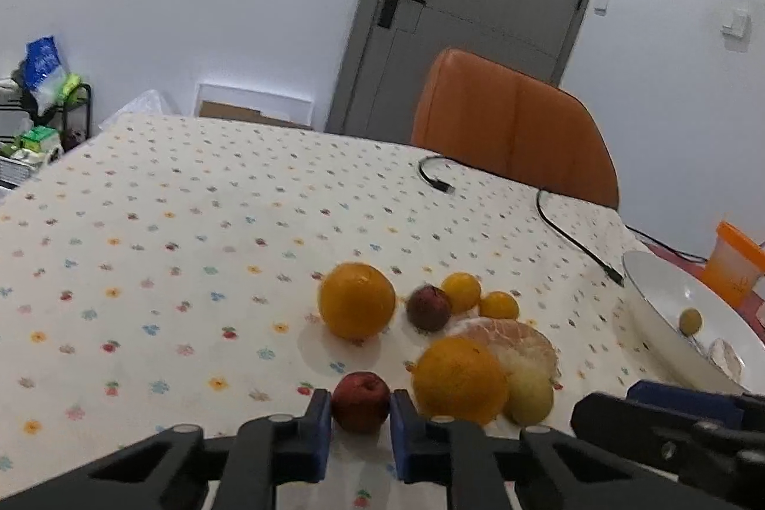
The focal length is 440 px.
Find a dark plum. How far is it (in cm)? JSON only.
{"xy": [427, 309], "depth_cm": 23.2}
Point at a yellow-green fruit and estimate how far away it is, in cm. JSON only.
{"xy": [529, 400], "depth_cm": 18.9}
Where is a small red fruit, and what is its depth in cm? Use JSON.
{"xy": [361, 400], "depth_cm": 14.6}
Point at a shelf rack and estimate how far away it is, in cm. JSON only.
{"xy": [17, 139], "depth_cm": 113.7}
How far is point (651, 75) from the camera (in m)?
1.039
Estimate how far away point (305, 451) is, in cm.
9.7
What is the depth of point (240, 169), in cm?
35.4
